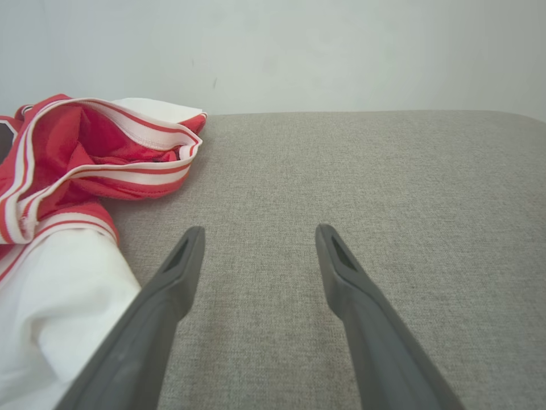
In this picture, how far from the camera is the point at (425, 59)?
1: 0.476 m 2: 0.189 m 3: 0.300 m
1: 0.476 m
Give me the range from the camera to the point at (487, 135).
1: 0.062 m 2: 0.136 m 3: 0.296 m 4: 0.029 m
3: 0.296 m
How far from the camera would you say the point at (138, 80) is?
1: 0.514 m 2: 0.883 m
1: 0.514 m
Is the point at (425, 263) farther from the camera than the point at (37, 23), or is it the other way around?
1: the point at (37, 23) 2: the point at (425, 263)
1: the point at (37, 23)
